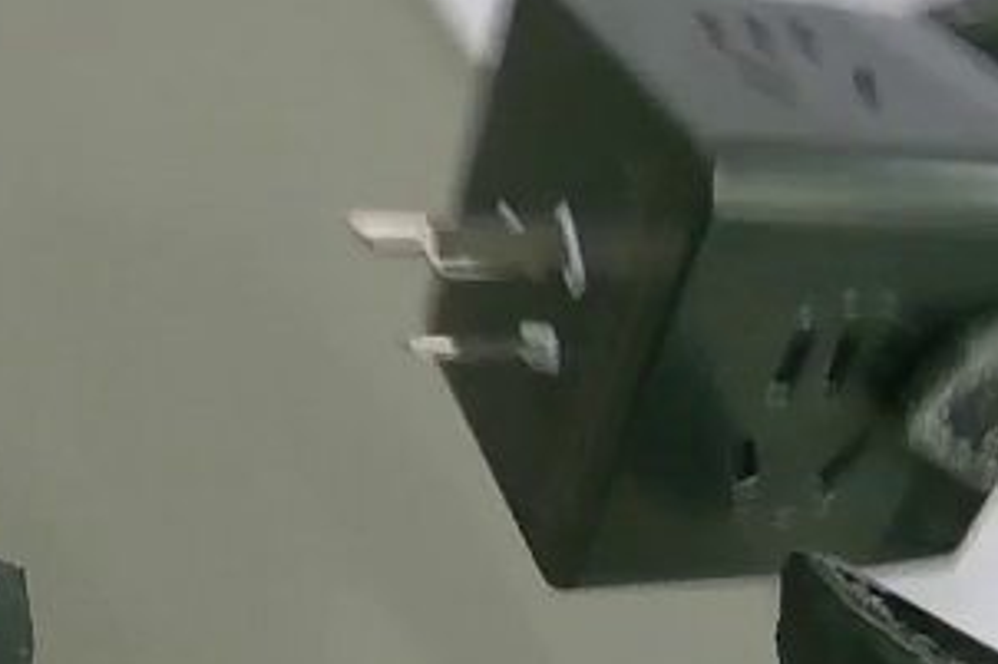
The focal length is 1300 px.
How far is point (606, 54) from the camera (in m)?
0.145
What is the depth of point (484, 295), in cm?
17.0
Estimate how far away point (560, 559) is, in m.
0.160
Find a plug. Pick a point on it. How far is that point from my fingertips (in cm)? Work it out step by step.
Where the fingertips would meet: pixel (398, 588), depth ≈ 14.9 cm
Plug: pixel (738, 203), depth ≈ 12.8 cm
Forward = object depth - fingertip depth = 12.8 - 14.9 = -2.1 cm
Right of the fingertips ≈ 3.4 cm
Down from the fingertips ≈ -4.1 cm
Distance = √(forward² + right² + down²) = √((-2.1)² + 3.4² + (-4.1)²) = 5.7 cm
